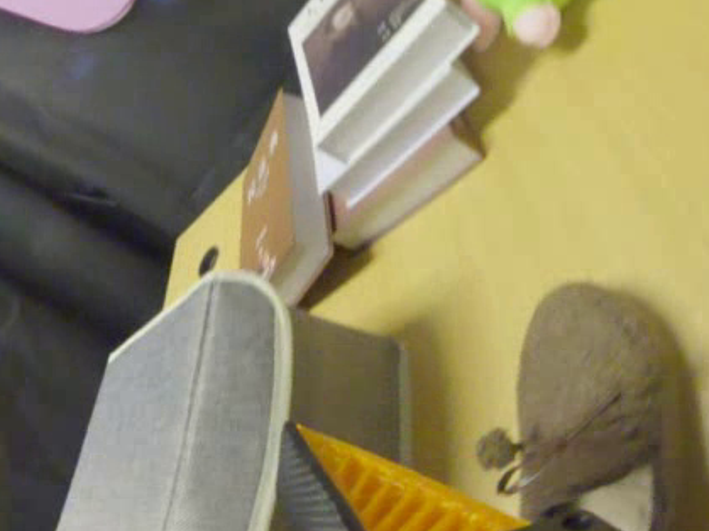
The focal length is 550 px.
[INFO] farther of the storage box at (354, 379) and the surface at (48, 29): The surface at (48, 29)
[INFO] farther of the surface at (124, 310) and the surface at (105, 92): The surface at (124, 310)
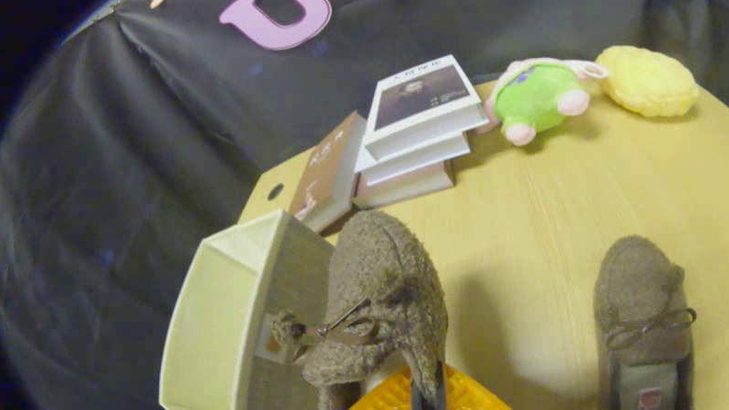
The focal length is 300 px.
[INFO] farther of the cream storage box at (222, 351) and the surface at (592, 59): The surface at (592, 59)
[INFO] farther of the wooden table at (553, 204) and the fuzzy brown slipper-like shoe at (379, 296): The wooden table
